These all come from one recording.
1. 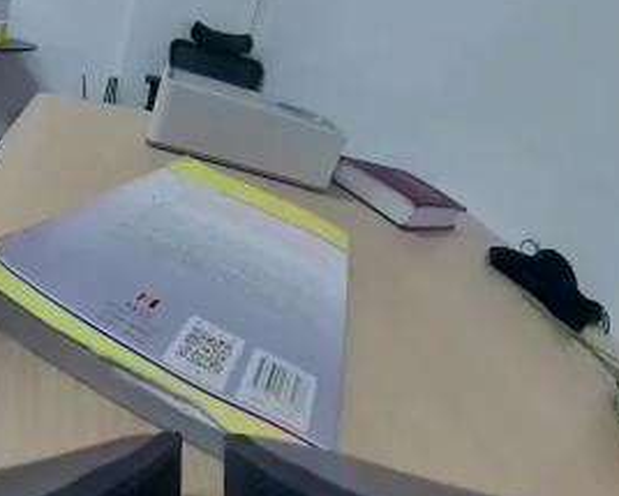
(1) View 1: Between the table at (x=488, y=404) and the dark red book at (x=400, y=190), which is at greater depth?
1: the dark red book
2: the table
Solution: 1: the dark red book
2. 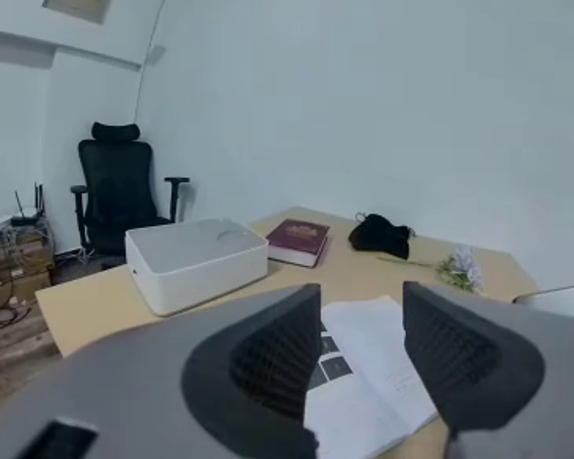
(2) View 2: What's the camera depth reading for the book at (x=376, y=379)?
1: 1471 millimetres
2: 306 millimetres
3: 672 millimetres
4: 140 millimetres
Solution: 2: 306 millimetres
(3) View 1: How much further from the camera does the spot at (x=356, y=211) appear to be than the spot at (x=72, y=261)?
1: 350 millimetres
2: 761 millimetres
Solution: 1: 350 millimetres
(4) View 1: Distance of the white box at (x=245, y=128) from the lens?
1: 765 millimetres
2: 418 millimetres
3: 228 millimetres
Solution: 2: 418 millimetres
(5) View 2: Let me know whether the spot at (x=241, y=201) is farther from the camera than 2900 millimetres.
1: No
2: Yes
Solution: 1: No
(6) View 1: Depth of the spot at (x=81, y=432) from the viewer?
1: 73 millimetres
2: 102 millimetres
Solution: 2: 102 millimetres
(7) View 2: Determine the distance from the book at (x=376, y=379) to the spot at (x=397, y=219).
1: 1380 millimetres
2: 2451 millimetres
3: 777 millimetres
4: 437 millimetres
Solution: 3: 777 millimetres
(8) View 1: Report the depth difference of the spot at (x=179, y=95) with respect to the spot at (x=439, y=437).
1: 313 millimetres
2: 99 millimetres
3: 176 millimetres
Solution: 3: 176 millimetres
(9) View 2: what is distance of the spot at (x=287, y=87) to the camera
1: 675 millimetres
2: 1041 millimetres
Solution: 2: 1041 millimetres
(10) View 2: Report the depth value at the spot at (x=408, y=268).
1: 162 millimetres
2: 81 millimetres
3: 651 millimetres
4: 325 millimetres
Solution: 3: 651 millimetres
